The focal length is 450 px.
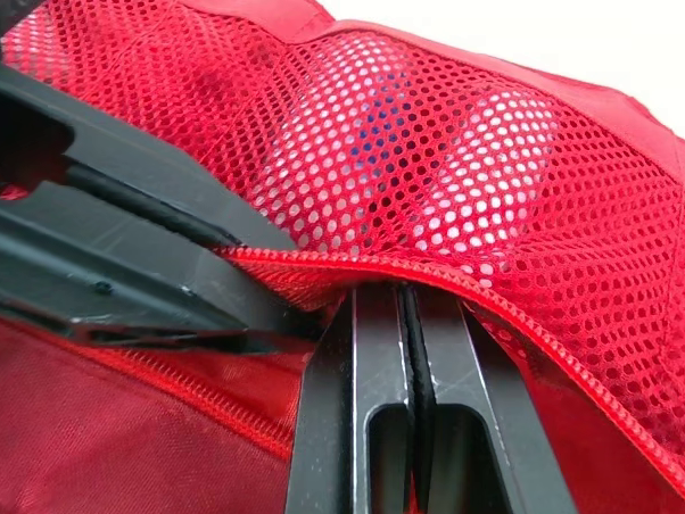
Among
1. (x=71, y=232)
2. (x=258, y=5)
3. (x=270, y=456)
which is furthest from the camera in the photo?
(x=258, y=5)

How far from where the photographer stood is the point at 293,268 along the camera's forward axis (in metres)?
0.08

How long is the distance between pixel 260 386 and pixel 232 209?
0.04m

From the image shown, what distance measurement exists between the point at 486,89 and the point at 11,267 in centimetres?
11.3

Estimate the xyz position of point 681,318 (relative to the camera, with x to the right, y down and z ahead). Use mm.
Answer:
(75, 14, 97)

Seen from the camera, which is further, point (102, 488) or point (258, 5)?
point (258, 5)

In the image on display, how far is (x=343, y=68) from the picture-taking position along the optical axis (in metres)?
0.12

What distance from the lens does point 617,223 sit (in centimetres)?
11.2

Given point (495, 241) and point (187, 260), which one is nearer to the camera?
point (187, 260)

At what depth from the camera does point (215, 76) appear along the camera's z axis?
129 millimetres

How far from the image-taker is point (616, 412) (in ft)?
0.23

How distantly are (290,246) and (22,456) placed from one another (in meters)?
0.08

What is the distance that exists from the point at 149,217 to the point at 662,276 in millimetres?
113

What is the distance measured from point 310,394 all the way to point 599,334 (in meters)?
0.06

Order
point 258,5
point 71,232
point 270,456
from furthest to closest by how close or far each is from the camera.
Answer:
point 258,5 > point 270,456 > point 71,232

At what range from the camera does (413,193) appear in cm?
10.2

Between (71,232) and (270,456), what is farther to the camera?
(270,456)

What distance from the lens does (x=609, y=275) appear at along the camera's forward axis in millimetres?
98

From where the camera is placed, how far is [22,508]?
98 millimetres

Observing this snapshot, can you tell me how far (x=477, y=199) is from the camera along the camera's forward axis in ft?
0.33

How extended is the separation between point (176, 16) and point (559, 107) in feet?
0.38

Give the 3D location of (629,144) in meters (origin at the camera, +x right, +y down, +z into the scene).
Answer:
(0.081, -0.032, 0.123)

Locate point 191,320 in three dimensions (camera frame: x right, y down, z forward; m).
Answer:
(-0.023, 0.010, 0.069)
